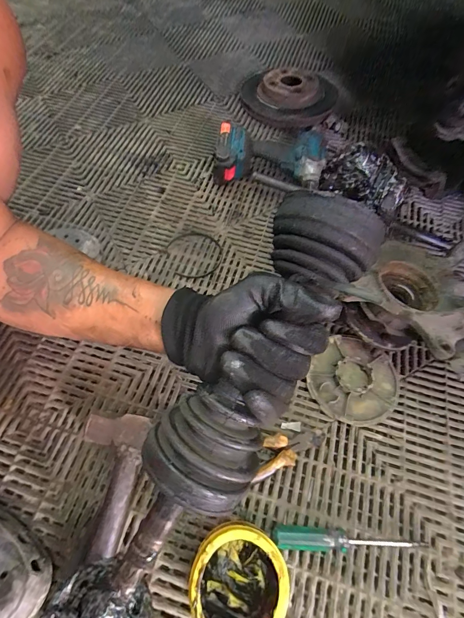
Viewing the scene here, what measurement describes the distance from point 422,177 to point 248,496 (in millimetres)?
647

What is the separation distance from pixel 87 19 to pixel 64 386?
106.4 centimetres

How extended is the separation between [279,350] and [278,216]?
9.9 centimetres

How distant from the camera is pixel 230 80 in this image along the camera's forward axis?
858mm

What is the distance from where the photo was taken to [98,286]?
283 millimetres

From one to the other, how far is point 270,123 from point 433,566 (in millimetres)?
838

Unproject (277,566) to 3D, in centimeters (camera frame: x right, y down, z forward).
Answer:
(4.8, 26.9, 34.9)

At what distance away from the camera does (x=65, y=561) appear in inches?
15.85

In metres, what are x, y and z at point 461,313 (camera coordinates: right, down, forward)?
(0.285, 0.006, 0.414)

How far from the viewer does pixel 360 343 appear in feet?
1.781

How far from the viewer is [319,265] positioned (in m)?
0.227

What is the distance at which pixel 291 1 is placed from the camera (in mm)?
1000

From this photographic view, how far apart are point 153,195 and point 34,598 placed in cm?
63.1

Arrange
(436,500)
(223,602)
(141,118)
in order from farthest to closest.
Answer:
(141,118)
(436,500)
(223,602)

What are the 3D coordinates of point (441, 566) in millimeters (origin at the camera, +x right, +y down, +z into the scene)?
(250, 308, 399)

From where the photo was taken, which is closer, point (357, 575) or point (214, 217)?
point (357, 575)

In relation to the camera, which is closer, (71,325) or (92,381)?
(71,325)

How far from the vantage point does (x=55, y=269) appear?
283mm

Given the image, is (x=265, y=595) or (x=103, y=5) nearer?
(x=265, y=595)

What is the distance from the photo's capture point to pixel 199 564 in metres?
0.349

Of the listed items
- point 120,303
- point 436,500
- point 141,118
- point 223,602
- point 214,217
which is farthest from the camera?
point 141,118

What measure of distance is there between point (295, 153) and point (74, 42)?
0.730m

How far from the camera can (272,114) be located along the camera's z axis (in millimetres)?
792
